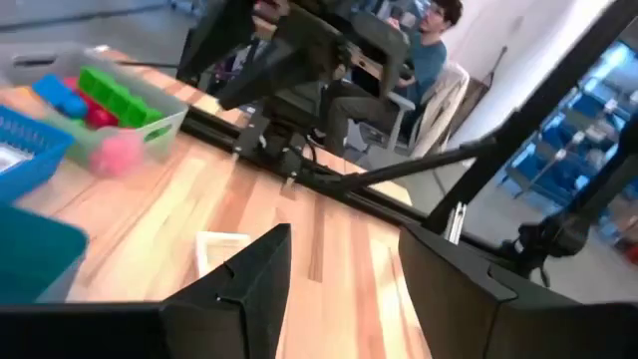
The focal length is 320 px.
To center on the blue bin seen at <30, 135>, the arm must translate left.
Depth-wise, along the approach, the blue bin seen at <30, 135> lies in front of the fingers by 248 mm.
